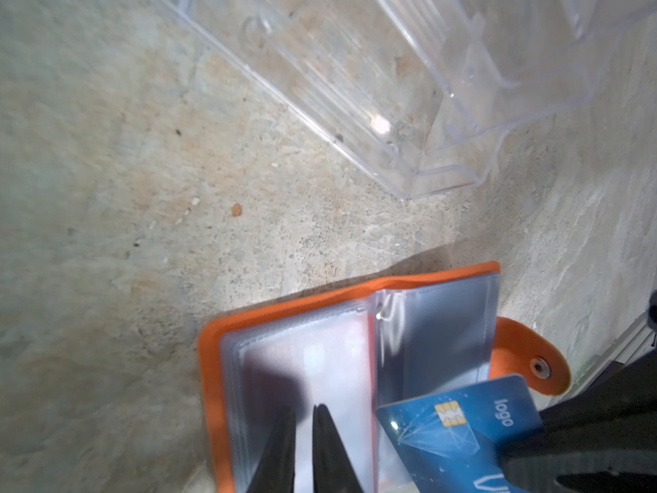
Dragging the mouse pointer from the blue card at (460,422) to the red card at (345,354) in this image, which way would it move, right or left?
left

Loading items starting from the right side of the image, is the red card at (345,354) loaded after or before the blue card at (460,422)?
after

